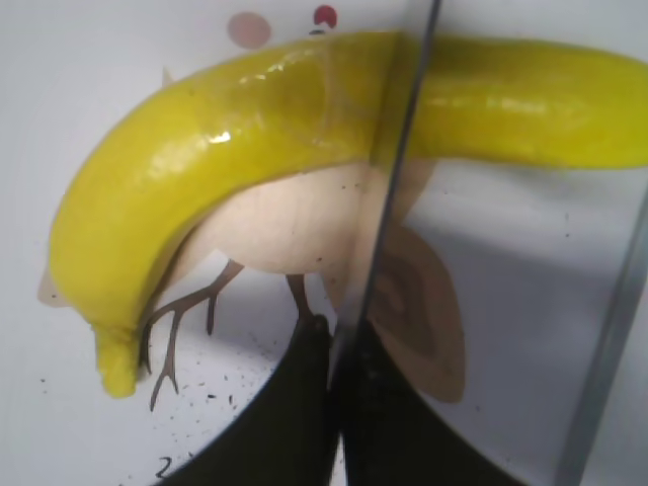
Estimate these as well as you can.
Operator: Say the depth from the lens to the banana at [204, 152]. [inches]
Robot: 4.2 inches
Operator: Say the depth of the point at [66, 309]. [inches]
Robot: 5.6 inches
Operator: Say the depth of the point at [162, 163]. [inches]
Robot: 4.2 inches
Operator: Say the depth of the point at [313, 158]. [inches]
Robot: 4.4 inches
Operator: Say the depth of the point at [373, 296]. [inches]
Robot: 5.5 inches
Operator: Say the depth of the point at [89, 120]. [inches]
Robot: 5.3 inches
